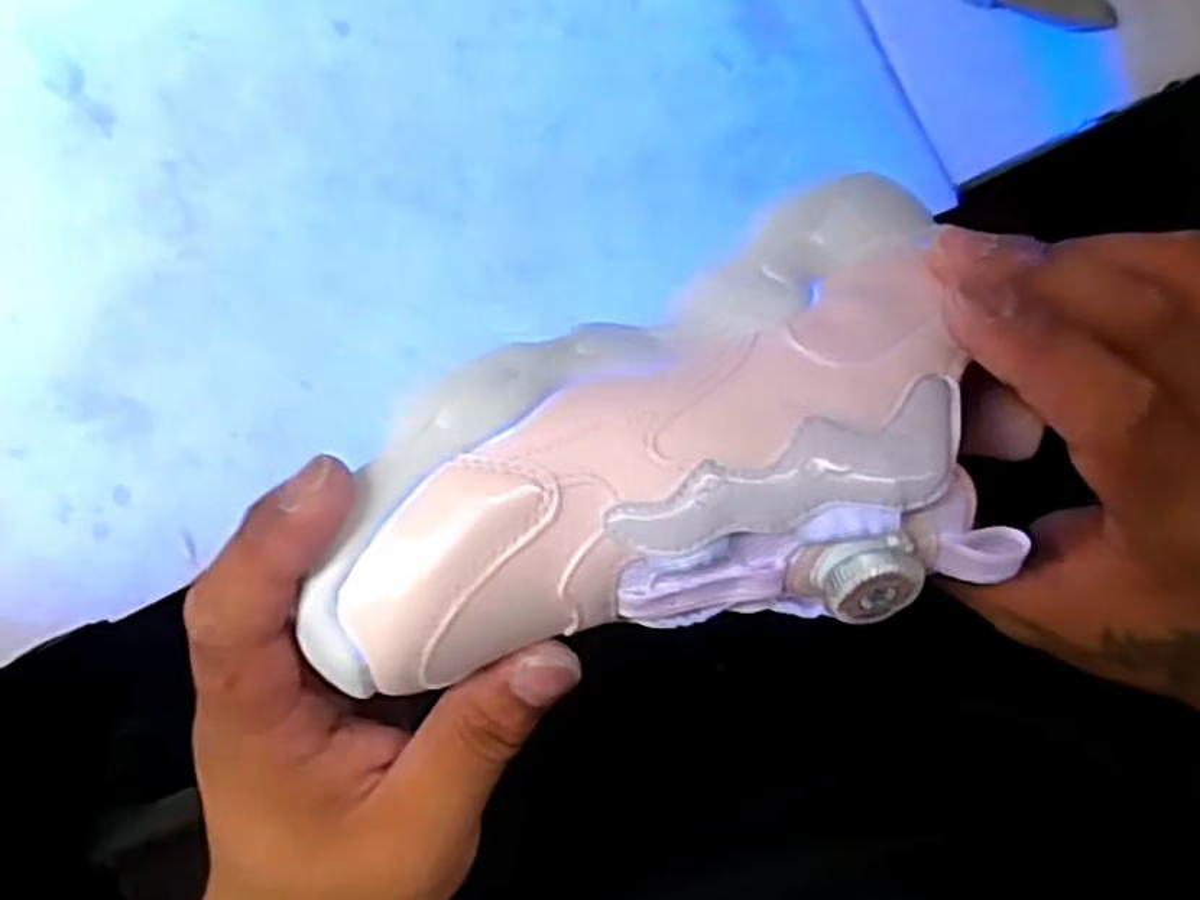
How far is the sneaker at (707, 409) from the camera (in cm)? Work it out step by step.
Edges: (300, 589), (962, 399)
Real size across the view ≈ 18.3 cm
Size in the image = √((962 - 300)² + (589 - 399)²) = 689 px
Focal length ≈ 960 px
Distance from the camera = focal length × real size / size in the image = 960 × 18.3 / 689 = 25.5 cm
